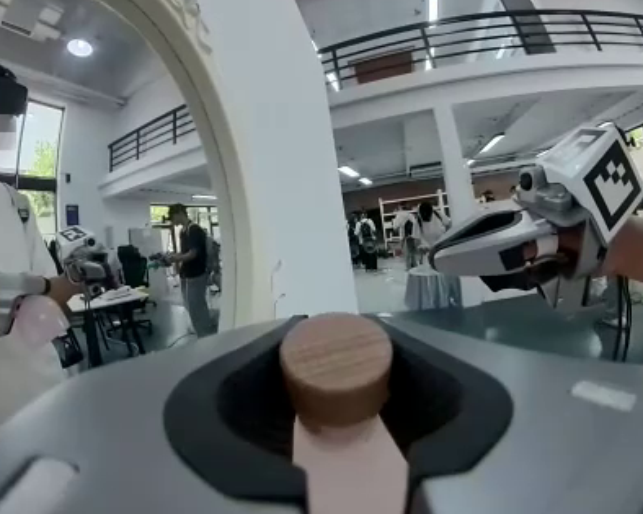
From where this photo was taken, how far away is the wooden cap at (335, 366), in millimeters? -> The wooden cap at (335, 366) sits about 88mm away.
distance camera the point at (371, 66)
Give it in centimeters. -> 249.8cm.
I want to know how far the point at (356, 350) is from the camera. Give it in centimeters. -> Its depth is about 9.0cm.
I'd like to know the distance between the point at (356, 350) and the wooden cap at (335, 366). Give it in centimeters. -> Somewhere around 1.0cm.
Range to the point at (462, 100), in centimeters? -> Depth: 215.4cm.
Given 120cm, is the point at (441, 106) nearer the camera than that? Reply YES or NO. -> NO.
